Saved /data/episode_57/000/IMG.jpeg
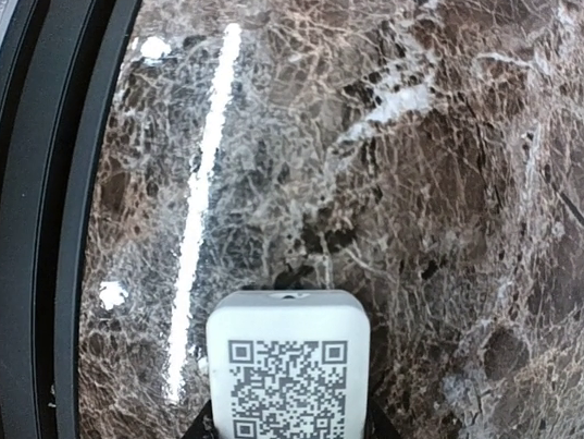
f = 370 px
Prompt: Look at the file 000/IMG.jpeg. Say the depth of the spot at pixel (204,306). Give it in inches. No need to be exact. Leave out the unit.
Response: 4

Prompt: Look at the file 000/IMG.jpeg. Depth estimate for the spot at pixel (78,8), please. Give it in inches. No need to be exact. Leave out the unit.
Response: 4

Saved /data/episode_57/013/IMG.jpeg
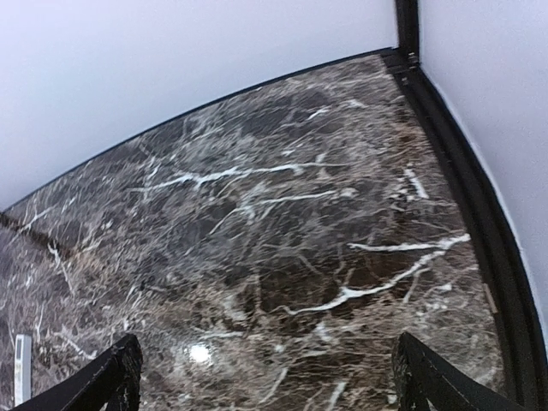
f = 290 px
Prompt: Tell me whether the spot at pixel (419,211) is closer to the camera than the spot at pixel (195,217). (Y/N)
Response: Y

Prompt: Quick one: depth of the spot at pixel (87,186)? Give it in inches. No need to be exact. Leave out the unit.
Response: 19

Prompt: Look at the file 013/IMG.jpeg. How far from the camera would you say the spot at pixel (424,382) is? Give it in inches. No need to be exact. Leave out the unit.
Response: 3

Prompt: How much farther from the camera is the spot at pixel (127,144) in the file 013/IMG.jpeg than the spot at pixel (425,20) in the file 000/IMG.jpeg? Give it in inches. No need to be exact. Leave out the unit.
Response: 16

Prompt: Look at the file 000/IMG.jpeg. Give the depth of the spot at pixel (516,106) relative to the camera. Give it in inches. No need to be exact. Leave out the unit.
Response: 4

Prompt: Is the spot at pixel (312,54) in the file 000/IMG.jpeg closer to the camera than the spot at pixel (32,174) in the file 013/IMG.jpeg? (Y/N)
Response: Y

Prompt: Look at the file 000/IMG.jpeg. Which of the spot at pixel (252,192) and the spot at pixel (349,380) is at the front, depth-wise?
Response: spot at pixel (349,380)

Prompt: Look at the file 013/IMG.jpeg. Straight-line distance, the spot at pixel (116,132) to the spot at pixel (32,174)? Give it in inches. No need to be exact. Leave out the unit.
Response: 12

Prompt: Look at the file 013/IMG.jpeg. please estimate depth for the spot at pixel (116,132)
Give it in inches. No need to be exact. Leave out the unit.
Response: 20

